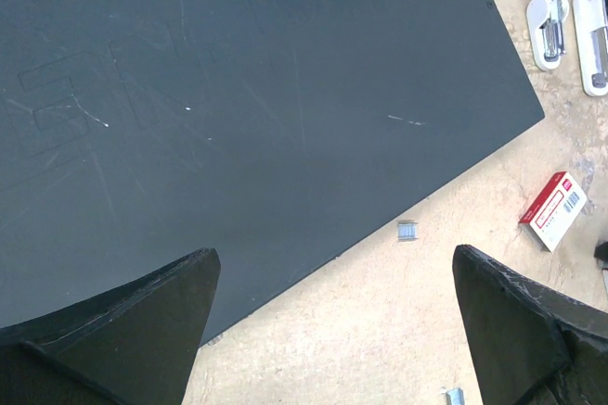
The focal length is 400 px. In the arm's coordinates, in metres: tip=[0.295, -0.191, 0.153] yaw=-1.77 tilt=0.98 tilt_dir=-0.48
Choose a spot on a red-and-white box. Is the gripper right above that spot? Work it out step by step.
Red-and-white box: pixel (551, 214)
Spot straight below the gripper: (281, 242)
Gap right in the picture ≈ 0.251 m
Gap up in the picture ≈ 0.018 m
Picture right, in the arm's axes = (cos(yaw), sin(yaw)) = (cos(-1.77), sin(-1.77)) = (-0.198, -0.980)
Picture up, in the arm's axes = (-sin(yaw), cos(yaw)) = (0.980, -0.198)
Move = gap right × picture right + gap up × picture up = 0.251 × (-0.198, -0.980) + 0.018 × (0.980, -0.198) = (-0.032, -0.250) m
Goal = tip + move = (0.295, -0.191) + (-0.032, -0.250) = (0.263, -0.441) m
Distance to move = √((-0.032)² + (-0.250)²) = 0.252 m
Lined up (within 0.02 m)? 0.252 ≥ 0.02, so no
